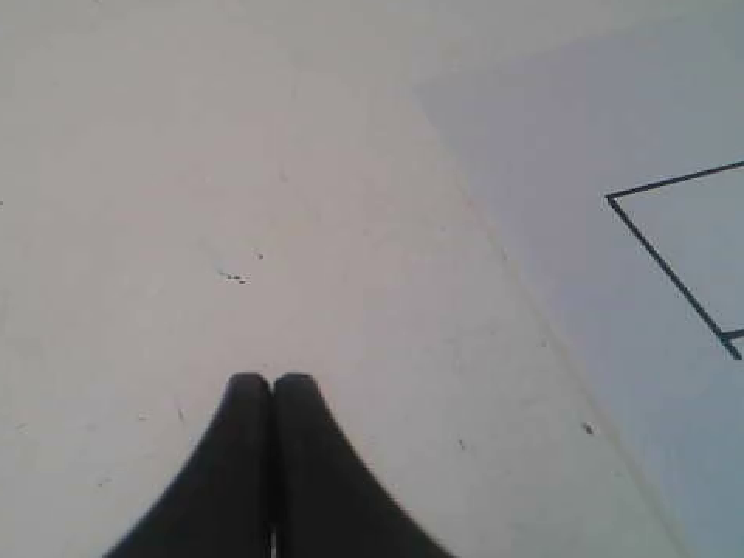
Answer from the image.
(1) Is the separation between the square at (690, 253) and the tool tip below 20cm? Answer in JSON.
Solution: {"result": false}
